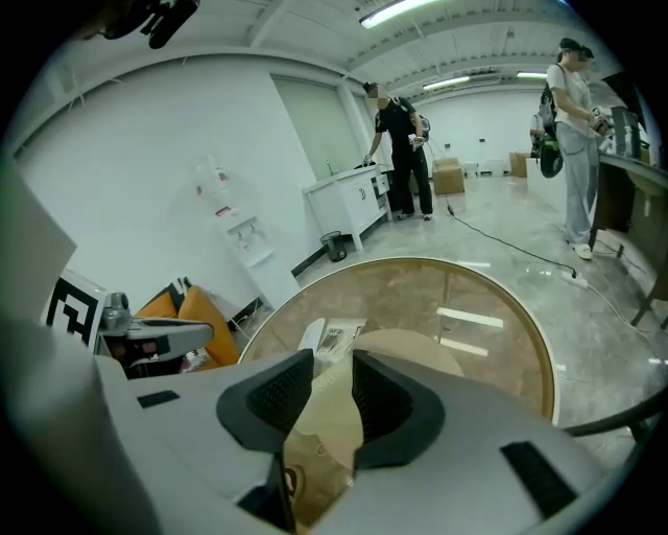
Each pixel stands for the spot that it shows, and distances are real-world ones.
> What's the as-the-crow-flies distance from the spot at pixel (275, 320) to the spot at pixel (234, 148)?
158.2 cm
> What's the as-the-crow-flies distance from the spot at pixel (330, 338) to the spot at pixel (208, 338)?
18.9 cm
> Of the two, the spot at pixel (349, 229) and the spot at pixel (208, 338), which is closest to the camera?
the spot at pixel (208, 338)
